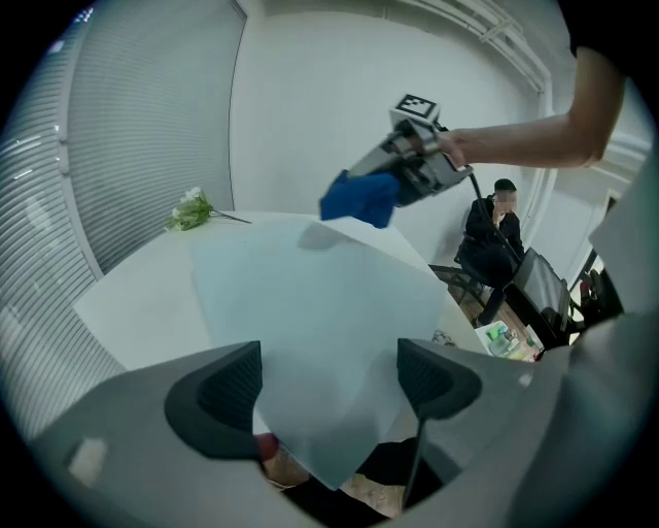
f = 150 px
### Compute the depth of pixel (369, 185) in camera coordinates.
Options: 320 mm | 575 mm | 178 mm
178 mm

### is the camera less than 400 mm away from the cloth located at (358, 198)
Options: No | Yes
Yes

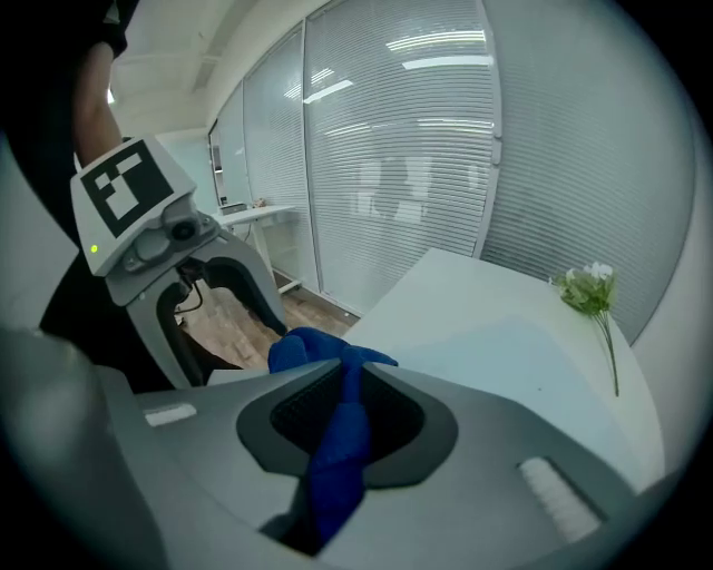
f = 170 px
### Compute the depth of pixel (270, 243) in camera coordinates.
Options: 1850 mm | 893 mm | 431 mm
1850 mm

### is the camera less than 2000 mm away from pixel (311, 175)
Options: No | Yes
Yes

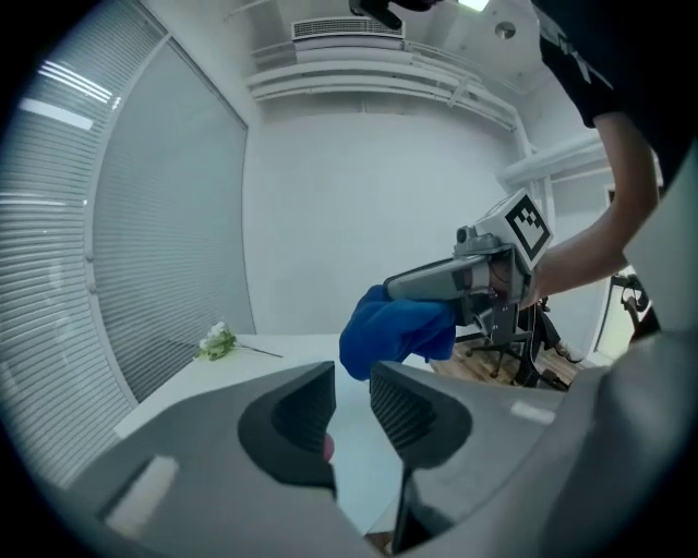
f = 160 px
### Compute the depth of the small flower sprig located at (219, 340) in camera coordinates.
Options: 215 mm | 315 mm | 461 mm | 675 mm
461 mm

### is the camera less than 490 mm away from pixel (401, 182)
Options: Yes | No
No

